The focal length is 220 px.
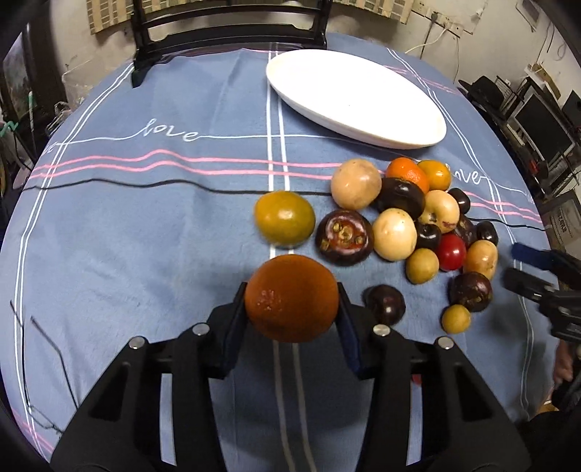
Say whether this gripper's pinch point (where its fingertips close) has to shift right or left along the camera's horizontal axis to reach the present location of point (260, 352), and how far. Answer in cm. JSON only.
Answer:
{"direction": "left", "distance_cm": 1.8}

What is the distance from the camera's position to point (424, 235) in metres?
0.158

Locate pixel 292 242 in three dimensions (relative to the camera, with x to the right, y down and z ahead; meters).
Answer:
(0.002, 0.008, 0.148)

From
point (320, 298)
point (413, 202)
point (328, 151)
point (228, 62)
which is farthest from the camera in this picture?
point (228, 62)

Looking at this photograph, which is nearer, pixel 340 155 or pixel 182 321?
pixel 182 321

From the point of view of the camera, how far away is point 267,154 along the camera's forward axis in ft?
0.655

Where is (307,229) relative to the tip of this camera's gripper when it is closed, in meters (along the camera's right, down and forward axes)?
(0.011, -0.035, 0.016)

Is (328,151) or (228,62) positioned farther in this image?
(228,62)

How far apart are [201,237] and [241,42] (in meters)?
0.384

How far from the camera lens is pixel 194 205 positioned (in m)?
0.163

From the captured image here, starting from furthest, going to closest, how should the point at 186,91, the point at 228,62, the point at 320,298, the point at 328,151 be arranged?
the point at 228,62 > the point at 186,91 > the point at 328,151 > the point at 320,298

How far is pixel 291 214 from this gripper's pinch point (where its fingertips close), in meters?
0.046

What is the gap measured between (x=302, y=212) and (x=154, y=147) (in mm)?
164

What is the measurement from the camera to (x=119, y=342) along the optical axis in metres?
0.109

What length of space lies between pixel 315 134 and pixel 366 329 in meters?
0.200

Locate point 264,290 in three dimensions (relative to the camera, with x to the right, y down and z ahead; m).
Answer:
(-0.011, 0.025, 0.091)

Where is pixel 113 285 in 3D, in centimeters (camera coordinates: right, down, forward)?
(-13.4, 4.2, 12.6)

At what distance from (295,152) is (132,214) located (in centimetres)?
15.9

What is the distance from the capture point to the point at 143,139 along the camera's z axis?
18.7cm

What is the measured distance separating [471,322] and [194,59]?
54.4cm

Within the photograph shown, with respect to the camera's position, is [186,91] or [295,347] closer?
[295,347]

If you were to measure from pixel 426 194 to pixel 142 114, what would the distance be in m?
0.333

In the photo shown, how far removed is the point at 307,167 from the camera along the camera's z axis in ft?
0.651

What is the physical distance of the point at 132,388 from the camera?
40mm

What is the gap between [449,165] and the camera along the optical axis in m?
0.236

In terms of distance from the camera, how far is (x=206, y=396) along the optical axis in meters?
0.046

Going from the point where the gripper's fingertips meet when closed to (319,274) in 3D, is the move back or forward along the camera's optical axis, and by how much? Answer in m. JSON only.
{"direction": "back", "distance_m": 0.034}
